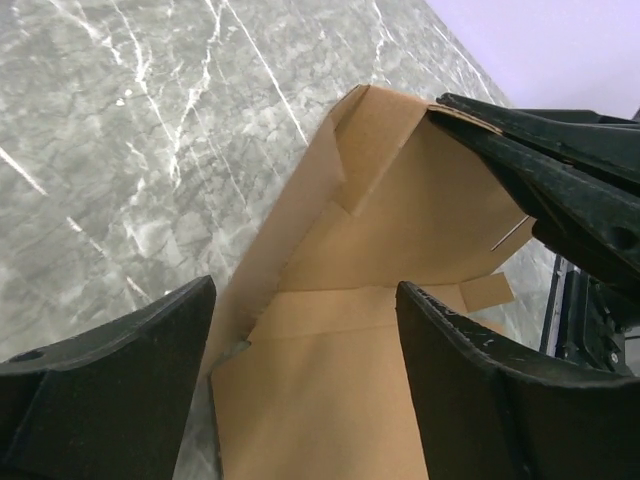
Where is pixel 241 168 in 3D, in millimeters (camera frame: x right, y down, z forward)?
(-51, -49, 258)

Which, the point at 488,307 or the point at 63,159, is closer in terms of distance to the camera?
the point at 63,159

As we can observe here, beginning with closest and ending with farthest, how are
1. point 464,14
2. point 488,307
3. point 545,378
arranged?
point 545,378
point 488,307
point 464,14

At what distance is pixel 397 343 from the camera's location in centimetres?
26.2

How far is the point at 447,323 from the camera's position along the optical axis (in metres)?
0.10

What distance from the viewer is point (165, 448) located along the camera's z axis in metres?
0.11

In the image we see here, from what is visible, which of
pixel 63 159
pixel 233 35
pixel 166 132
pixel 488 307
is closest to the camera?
pixel 63 159

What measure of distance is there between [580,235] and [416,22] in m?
0.47

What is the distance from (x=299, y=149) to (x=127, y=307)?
0.553 feet

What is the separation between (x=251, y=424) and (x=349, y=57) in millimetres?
347

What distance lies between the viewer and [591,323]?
0.41 meters

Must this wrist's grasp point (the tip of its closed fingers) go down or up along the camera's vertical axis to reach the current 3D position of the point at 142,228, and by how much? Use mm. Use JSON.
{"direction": "up", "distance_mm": 25}

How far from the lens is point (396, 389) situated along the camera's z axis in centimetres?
24.7

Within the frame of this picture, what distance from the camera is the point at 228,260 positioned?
22.5 centimetres

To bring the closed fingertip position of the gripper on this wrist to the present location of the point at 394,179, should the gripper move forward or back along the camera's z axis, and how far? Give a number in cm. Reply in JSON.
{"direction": "forward", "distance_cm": 3.7}

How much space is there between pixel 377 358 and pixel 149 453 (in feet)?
0.57

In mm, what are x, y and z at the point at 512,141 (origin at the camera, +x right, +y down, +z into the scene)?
(71, -37, 142)

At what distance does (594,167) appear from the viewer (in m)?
0.13

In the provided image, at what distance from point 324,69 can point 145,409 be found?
1.099ft

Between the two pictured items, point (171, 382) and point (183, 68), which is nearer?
point (171, 382)

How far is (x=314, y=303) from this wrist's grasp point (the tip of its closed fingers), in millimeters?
94

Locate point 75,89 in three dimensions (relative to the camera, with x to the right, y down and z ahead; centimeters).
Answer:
(-13.7, -8.6, 21.7)

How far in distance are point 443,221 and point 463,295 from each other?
0.374 feet

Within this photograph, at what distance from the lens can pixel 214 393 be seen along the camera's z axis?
18.9 cm

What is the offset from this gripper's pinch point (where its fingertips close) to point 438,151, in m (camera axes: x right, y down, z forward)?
(0.061, -0.060, 0.031)

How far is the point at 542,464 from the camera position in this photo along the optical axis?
0.189 feet

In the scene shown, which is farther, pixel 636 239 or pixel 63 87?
pixel 63 87
